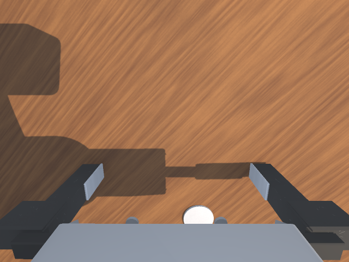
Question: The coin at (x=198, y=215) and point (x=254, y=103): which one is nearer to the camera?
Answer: Point (x=254, y=103).

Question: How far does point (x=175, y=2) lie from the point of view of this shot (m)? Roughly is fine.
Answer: 0.11 meters.

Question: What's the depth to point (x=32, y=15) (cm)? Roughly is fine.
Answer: 12 centimeters.

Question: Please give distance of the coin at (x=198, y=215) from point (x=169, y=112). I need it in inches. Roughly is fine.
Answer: 3 inches.

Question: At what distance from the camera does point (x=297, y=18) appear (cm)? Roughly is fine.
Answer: 12 centimeters.

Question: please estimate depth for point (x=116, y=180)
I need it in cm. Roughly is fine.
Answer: 15 centimeters.

